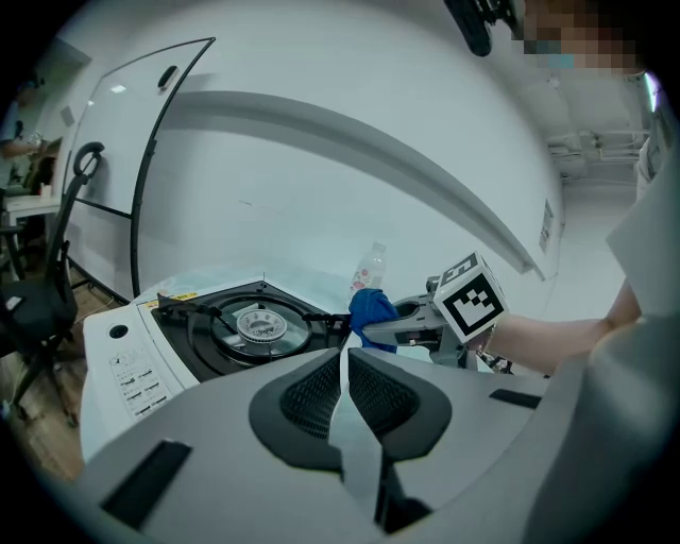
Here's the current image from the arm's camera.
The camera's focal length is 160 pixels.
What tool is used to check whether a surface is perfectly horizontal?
A spirit level.
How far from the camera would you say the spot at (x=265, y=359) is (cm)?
14.2 centimeters
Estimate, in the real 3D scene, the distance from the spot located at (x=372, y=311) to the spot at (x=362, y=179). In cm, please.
74.9 centimeters
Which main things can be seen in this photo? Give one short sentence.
There is a portable stove, a bottle, a blue cloth, a whiteboard, an office chair and grippers.
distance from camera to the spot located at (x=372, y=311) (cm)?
23.9 centimeters
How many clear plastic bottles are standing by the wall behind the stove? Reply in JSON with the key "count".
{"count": 1}
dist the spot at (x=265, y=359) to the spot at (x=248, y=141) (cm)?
95.5 centimeters
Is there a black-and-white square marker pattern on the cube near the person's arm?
Yes, there is.
